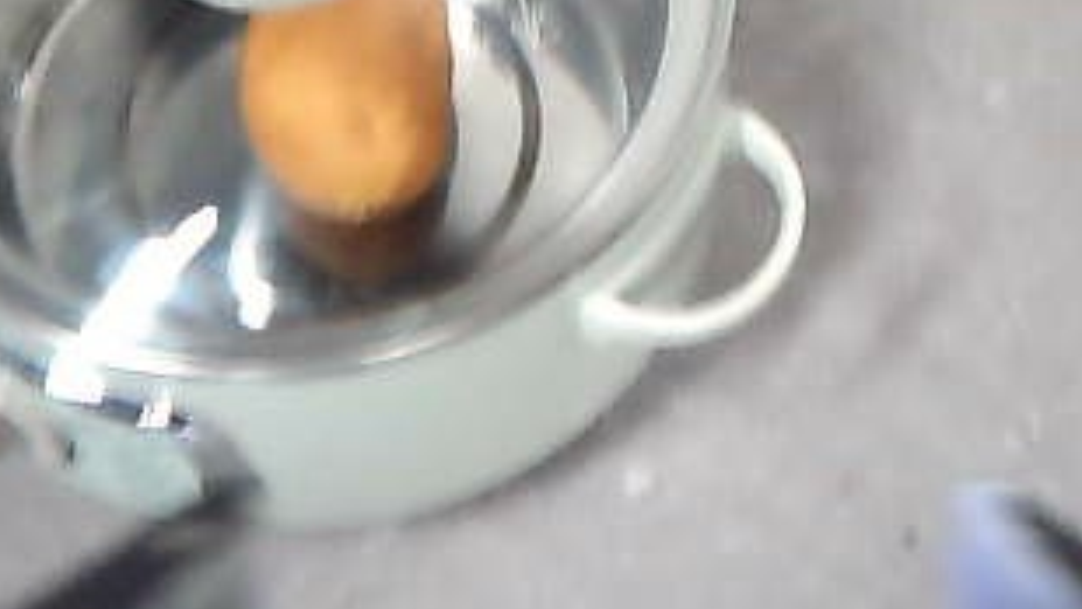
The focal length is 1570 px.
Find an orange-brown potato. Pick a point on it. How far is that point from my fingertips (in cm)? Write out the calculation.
Where the fingertips would meet: at (611, 516), depth ≈ 13.4 cm
Orange-brown potato: at (348, 75), depth ≈ 44.1 cm
Ahead = object depth − fingertip depth = 44.1 − 13.4 = 30.7 cm
Right of the fingertips ≈ -7.4 cm
Down from the fingertips ≈ -6.4 cm
Straight-line distance = √(ahead² + right² + down²) = √(30.7² + (-7.4)² + (-6.4)²) = 32.2 cm
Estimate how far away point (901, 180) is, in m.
0.550
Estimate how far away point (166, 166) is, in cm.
50.4
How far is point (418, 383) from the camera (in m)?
0.387
